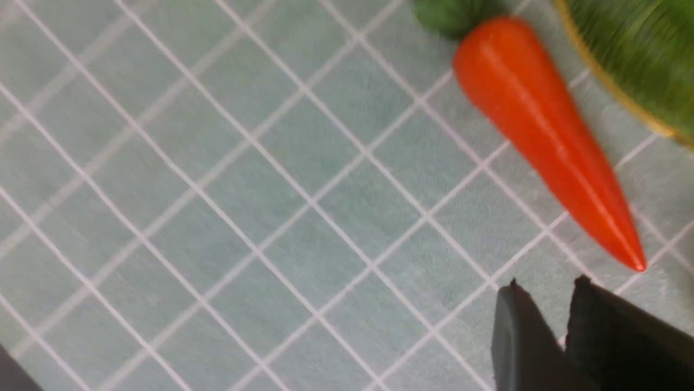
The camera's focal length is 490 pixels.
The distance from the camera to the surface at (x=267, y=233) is 10.4 in.
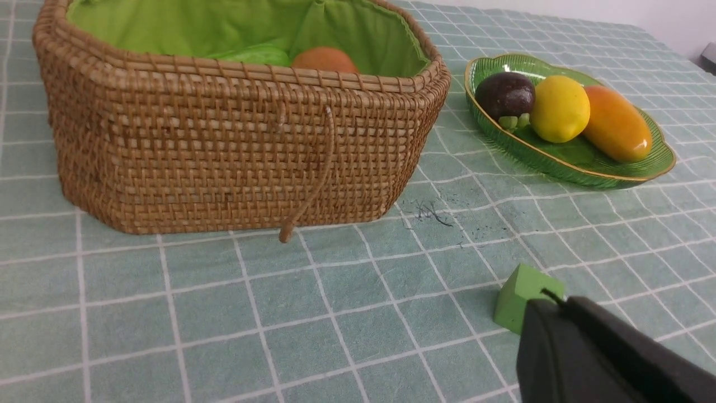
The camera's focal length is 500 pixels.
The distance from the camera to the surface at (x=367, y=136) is 13.0 in.
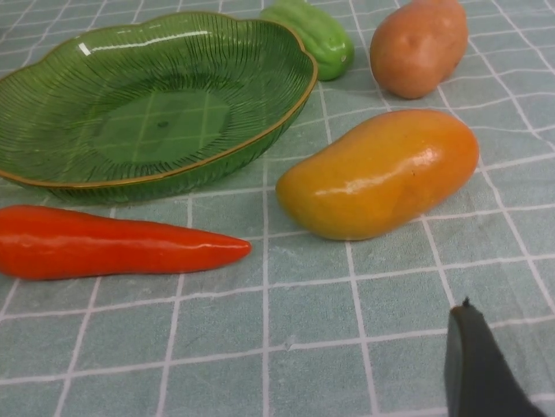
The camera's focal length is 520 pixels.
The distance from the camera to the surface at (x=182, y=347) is 10.5 in.
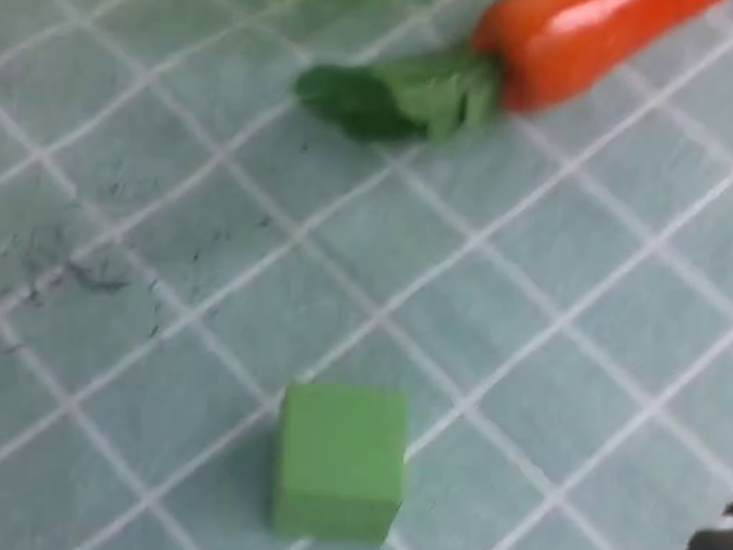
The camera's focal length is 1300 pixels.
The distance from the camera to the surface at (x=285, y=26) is 19.1 in.
